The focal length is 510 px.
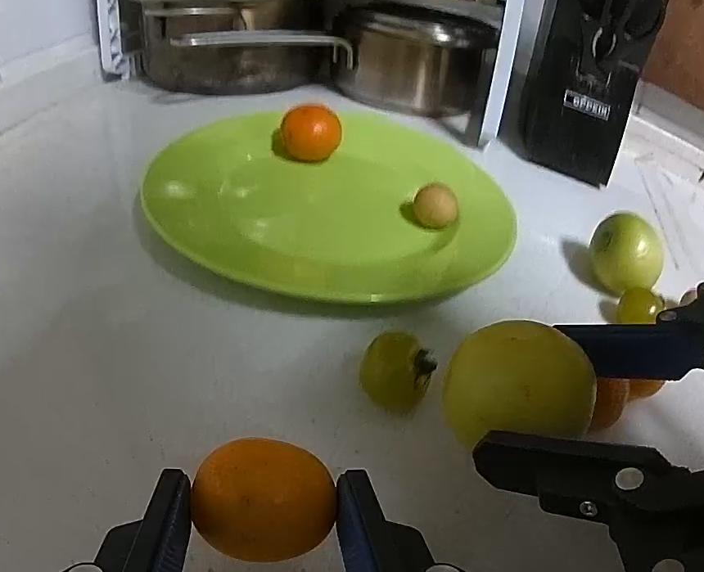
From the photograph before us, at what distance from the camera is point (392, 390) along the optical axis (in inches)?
7.15

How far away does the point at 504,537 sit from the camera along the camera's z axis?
15.7cm

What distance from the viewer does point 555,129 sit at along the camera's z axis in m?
0.400

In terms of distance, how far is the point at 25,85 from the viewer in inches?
14.90

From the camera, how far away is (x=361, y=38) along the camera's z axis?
0.430 meters

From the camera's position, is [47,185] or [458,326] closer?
[458,326]

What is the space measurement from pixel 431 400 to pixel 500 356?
6.8cm

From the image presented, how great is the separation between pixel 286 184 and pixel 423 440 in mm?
190

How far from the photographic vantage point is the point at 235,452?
11.1 centimetres

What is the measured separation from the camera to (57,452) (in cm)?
15.3

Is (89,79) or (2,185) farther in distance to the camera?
(89,79)

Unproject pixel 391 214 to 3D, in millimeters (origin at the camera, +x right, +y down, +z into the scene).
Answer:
(24, -43, 300)

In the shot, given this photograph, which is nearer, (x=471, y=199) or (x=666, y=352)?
(x=666, y=352)

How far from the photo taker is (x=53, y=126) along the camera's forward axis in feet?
1.255

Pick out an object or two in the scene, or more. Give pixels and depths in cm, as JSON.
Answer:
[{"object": "black knife block", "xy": [588, 70], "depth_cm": 36.7}, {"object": "orange fruit", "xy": [265, 504], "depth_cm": 10.3}, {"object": "small tan fruit", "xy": [435, 205], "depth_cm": 27.9}, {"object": "green plate", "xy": [327, 258], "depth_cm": 25.4}, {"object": "mandarin", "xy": [310, 132], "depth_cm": 32.3}]

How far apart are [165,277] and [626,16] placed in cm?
38.1

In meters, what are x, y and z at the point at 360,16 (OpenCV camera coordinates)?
(0.018, -0.252, 0.423)

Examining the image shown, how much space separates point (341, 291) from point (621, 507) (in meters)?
0.146
